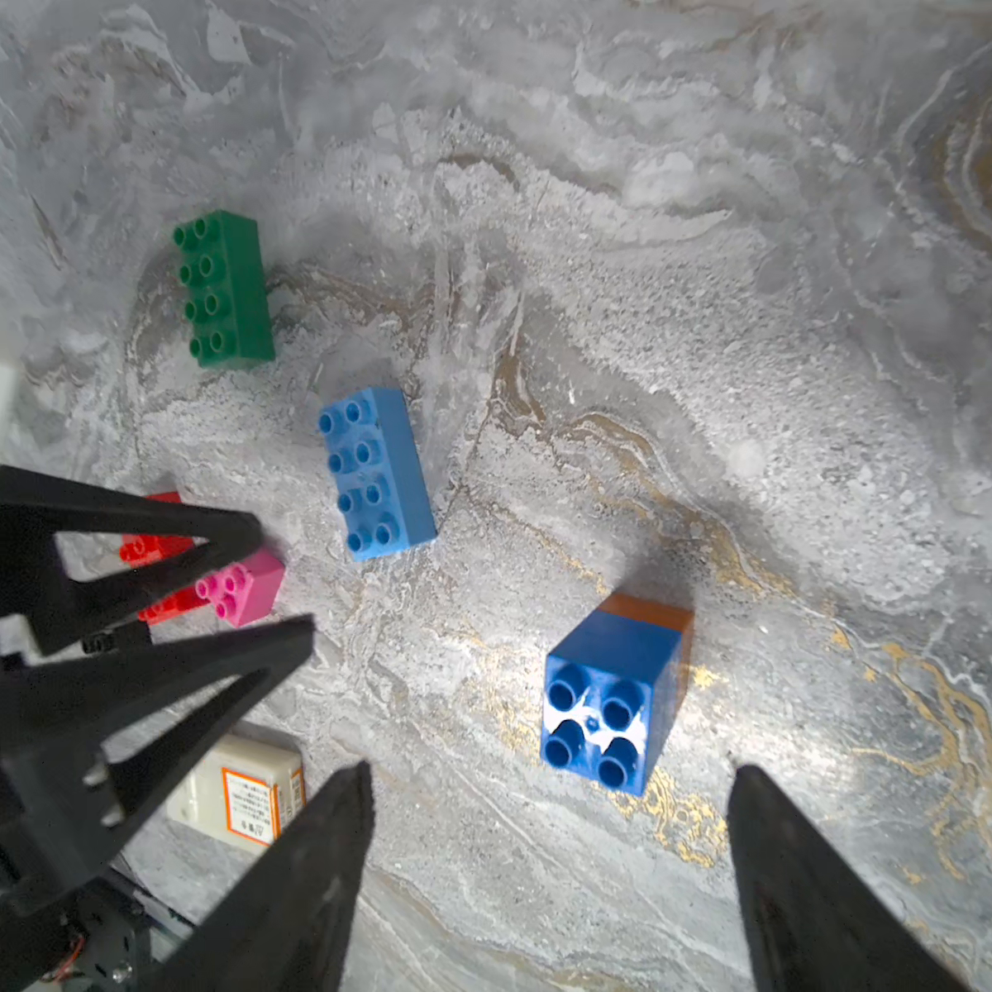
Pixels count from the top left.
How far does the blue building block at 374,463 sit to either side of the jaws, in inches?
left 2.9
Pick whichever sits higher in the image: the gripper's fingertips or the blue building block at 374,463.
the blue building block at 374,463
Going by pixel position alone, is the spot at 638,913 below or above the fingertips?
below
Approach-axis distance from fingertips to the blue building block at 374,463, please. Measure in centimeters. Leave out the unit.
14.4
